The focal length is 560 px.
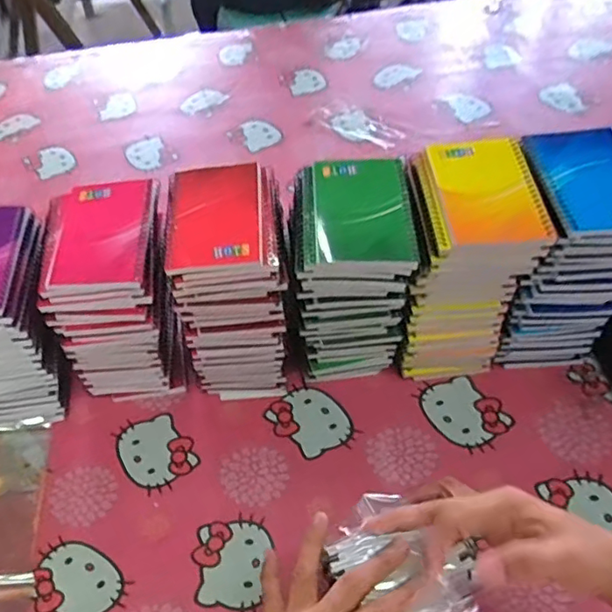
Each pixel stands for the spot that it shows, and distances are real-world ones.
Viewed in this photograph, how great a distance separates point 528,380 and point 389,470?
0.181 meters

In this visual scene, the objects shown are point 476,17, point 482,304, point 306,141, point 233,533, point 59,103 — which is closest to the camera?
point 233,533

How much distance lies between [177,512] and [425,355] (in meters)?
0.297

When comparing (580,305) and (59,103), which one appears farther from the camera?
(59,103)

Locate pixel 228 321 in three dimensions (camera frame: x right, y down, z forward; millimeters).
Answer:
(-73, 18, 513)

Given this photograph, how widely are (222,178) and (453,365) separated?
0.985 ft

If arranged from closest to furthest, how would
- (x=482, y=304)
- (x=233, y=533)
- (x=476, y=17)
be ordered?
(x=233, y=533) < (x=482, y=304) < (x=476, y=17)

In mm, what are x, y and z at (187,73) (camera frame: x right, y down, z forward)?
(-216, -397, 1050)

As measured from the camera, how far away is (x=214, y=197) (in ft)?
1.711

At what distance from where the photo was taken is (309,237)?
499mm

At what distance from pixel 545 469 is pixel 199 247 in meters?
0.383

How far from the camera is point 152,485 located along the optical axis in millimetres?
521

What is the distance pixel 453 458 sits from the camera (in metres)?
0.553

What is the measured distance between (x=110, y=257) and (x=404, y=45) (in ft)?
2.655

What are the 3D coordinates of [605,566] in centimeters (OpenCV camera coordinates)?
(16.3, 14.6, 31.2)

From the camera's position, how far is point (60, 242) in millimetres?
481

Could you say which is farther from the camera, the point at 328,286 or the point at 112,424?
the point at 112,424

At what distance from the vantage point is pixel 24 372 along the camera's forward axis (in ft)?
1.660

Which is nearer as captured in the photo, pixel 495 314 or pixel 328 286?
pixel 328 286

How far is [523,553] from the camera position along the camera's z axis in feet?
1.001

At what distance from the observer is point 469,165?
0.545 metres

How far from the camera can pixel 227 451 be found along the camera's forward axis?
550 mm

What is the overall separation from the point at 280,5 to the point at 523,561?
172.2cm
